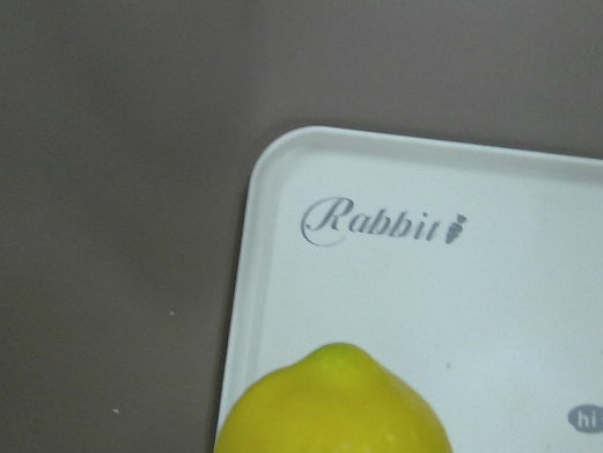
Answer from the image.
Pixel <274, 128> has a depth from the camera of 11.3 inches.
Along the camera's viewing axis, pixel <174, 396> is 11.6 inches out.
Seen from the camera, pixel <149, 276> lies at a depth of 11.4 inches.
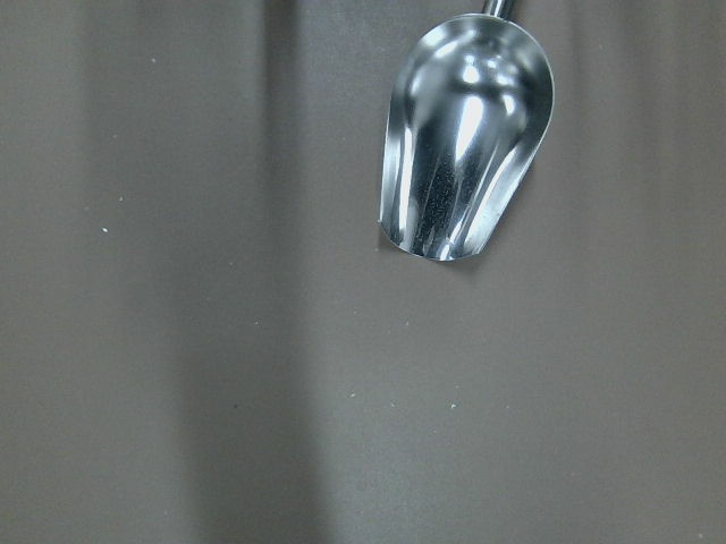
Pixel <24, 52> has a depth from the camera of 13.8 inches.
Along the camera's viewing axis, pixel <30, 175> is 13.8 inches out.
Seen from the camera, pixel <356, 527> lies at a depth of 13.9 inches.
